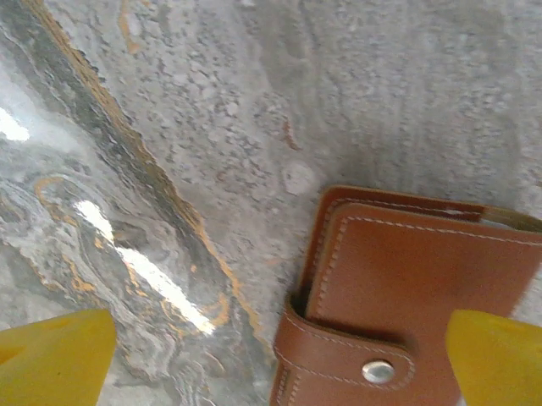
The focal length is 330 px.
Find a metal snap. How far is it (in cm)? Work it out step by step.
Pixel: (378, 371)
Opposite edges: (362, 372), (394, 372)
Apparent size = 394 − 362 = 32 px
True size ≈ 1.0 cm
Distance from the camera = focal length × true size / apparent size = 330 × 1.0 / 32 = 10.3 cm
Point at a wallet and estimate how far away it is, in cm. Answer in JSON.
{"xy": [395, 260], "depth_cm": 9.7}
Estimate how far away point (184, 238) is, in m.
0.112
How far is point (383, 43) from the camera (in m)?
0.091
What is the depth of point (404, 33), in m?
0.090
